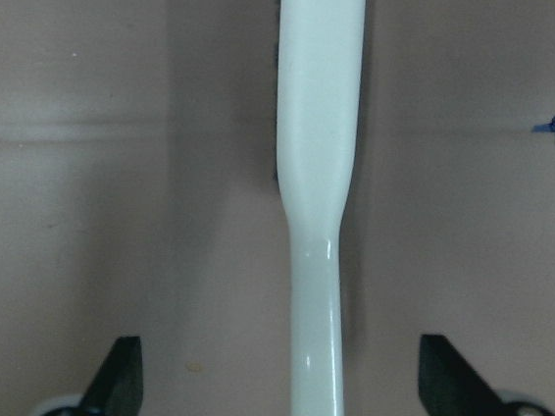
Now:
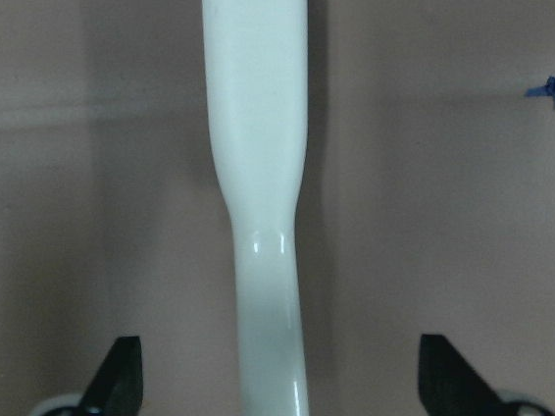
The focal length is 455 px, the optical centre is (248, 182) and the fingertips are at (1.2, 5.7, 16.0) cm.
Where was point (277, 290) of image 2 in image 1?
[323, 290]
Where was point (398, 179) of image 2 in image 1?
[420, 195]
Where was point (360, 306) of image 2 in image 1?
[382, 300]
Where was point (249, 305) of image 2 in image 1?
[300, 302]
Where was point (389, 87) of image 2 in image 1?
[419, 119]
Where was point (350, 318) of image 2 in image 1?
[373, 309]
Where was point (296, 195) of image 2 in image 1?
[342, 212]
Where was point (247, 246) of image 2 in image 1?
[301, 251]
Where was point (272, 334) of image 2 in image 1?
[317, 328]
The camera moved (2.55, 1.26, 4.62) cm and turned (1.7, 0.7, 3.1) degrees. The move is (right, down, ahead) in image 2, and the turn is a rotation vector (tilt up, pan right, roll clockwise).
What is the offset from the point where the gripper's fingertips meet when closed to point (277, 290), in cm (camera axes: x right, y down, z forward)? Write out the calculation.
In image 1: (323, 290)
Lens distortion: small
Corrected for the turn = (323, 290) rotated by (-1.7, -0.7, -3.1) degrees = (324, 300)
Parallax in x = 324 − 277 = 47 px
Pixels from centre = 324 − 248 = 76 px
Depth = (focal length × move right − pixels from centre × move ahead) ÷ parallax = (455 × 2.55 − 76 × 4.62) ÷ 47 = (1160.25 − 351.12) ÷ 47 = 809.13 ÷ 47 = 17.2 cm
Right of the camera = (x − centre x) × depth ÷ focal length = (277 − 248) × 17.2 ÷ 455 = 1.1 cm
Down from the camera = (y − centre y) × depth ÷ focal length = (290 − 182) × 17.2 ÷ 455 = 4.1 cm
From the fingertips = (right, down, depth) − fingertips = (1.1, 4.1, 17.2) − (1.2, 5.7, 16.0) = (-0.1, -1.6, 1.2) cm
Would the fingertips close on that exact spot? maybe
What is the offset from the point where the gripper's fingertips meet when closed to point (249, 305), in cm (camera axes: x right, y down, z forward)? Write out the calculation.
In image 1: (300, 302)
Lens distortion: small
Corrected for the turn = (300, 302) rotated by (-1.7, -0.7, -3.1) degrees = (302, 313)
Parallax in x = 302 − 249 = 53 px
Pixels from centre = 302 − 248 = 54 px
Depth = (focal length × move right − pixels from centre × move ahead) ÷ parallax = (455 × 2.55 − 54 × 4.62) ÷ 53 = (1160.25 − 249.48) ÷ 53 = 910.77 ÷ 53 = 17.2 cm
Right of the camera = (x − centre x) × depth ÷ focal length = (249 − 248) × 17.2 ÷ 455 = 0.0 cm
Down from the camera = (y − centre y) × depth ÷ focal length = (305 − 182) × 17.2 ÷ 455 = 4.6 cm
From the fingertips = (right, down, depth) − fingertips = (0.0, 4.6, 17.2) − (1.2, 5.7, 16.0) = (-1.2, -1.1, 1.2) cm
Would the fingertips close on that exact spot? maybe
